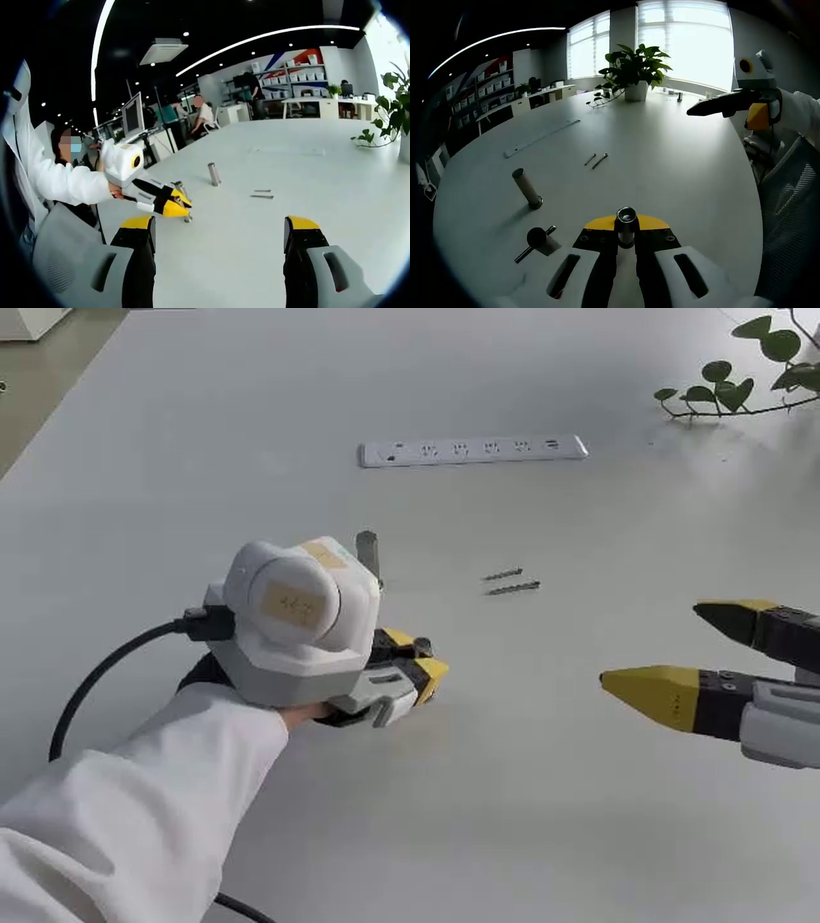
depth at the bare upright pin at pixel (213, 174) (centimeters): 37.1
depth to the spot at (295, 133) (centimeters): 58.6
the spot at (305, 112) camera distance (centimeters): 340.8
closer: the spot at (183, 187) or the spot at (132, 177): spot at (132, 177)
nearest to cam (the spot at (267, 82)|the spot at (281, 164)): spot at (281, 164)
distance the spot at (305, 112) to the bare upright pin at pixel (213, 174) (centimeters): 454.8
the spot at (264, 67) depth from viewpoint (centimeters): 442.6
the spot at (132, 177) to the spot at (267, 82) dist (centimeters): 582.2
